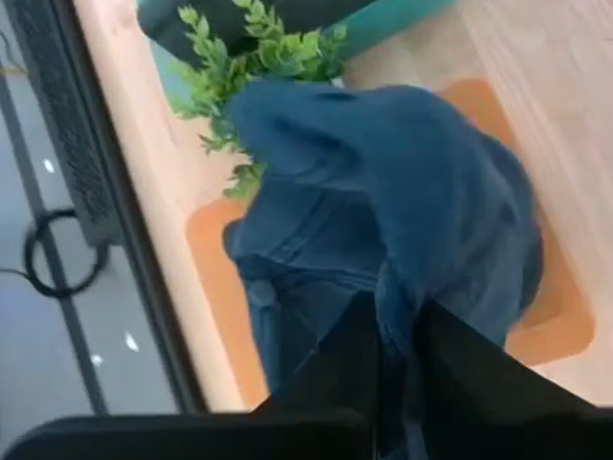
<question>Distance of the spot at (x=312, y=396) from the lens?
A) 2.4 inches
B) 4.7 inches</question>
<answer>A</answer>
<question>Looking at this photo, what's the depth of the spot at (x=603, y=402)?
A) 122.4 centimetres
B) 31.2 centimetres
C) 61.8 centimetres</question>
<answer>B</answer>
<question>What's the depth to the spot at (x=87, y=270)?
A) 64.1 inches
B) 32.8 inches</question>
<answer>A</answer>
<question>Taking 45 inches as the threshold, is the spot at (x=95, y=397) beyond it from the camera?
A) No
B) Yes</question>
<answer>B</answer>
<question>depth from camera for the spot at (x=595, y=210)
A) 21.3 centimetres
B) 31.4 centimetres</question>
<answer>B</answer>
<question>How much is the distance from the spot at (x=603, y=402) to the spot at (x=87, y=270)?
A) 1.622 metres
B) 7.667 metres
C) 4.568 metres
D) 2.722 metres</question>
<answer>A</answer>
